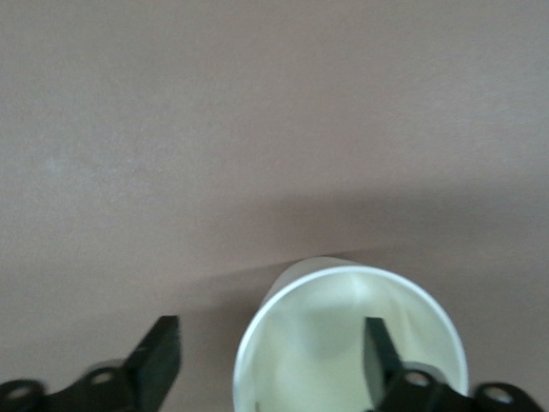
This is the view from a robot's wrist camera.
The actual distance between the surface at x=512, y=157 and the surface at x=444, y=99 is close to 50 mm.
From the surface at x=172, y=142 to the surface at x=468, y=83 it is 160 mm.
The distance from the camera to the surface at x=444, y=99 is 212 mm.
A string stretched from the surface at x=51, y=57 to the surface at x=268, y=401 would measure 192 mm.
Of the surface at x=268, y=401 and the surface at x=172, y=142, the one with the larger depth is the surface at x=172, y=142.
